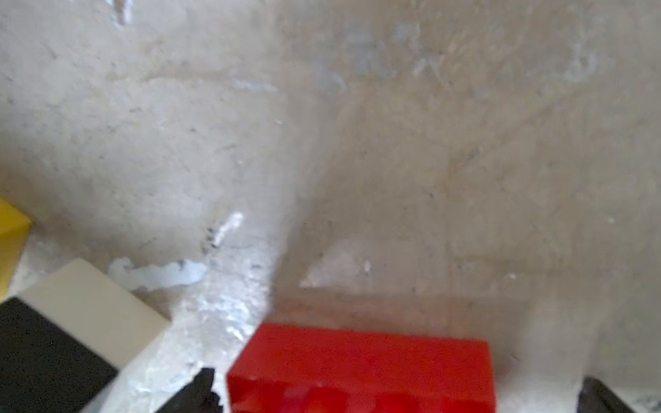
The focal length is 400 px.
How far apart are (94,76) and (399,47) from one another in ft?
0.256

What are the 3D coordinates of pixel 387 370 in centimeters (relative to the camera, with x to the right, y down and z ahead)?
(1.5, 3.6, 9.7)

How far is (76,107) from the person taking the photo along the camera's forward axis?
0.372ft

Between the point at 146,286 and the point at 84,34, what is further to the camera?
the point at 146,286

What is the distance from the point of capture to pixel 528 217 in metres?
0.089

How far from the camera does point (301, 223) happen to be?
0.106 m

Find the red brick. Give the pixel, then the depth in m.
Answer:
[364, 407], 0.095 m

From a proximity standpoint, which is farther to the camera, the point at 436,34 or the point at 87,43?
the point at 87,43

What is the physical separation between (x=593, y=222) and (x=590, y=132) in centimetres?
2.0

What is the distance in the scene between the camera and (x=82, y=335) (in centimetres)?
11.5

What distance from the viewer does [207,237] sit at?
0.115 meters

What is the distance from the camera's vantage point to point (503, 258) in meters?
0.094

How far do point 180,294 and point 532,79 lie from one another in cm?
10.9

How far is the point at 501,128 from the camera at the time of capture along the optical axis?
3.31 inches

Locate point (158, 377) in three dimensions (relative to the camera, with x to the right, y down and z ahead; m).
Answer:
(-0.052, 0.049, 0.138)

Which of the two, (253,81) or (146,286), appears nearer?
(253,81)

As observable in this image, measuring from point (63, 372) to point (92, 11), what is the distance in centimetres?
8.1

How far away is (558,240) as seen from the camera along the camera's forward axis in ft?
0.289
